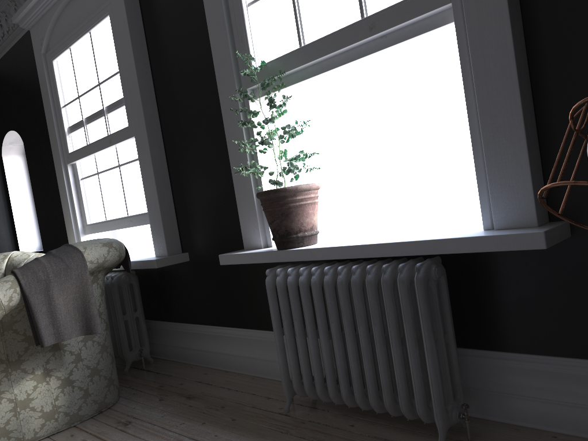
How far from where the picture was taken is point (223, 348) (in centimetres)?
385

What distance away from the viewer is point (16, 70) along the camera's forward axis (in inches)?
235

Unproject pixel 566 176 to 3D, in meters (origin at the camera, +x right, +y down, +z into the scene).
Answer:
(1.11, -0.18, 2.09)

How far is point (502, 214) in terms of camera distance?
2.15 meters

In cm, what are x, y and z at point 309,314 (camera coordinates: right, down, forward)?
(8, 49, 268)

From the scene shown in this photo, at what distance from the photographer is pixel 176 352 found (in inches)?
169

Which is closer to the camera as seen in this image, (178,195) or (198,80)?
(198,80)

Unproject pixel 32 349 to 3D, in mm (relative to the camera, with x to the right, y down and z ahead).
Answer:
(-1557, 769, 3041)

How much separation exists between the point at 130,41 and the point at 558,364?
11.7ft

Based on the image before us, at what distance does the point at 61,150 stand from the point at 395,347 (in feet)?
13.7

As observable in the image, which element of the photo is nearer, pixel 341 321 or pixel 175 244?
pixel 341 321

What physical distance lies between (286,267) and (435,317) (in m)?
0.90

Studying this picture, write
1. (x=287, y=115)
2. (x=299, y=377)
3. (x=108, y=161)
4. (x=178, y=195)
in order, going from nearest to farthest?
(x=299, y=377)
(x=287, y=115)
(x=178, y=195)
(x=108, y=161)

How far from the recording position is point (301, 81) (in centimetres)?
292

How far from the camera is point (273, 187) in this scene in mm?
3253

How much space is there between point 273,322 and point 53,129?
11.7 ft

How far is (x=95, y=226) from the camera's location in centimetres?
498

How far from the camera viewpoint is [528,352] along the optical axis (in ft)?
7.50

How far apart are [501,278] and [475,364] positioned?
0.45 meters

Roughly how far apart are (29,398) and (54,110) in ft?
10.3

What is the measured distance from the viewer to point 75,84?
4.80 meters

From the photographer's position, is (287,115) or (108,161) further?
(108,161)

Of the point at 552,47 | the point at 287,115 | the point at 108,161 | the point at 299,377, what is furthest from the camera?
the point at 108,161
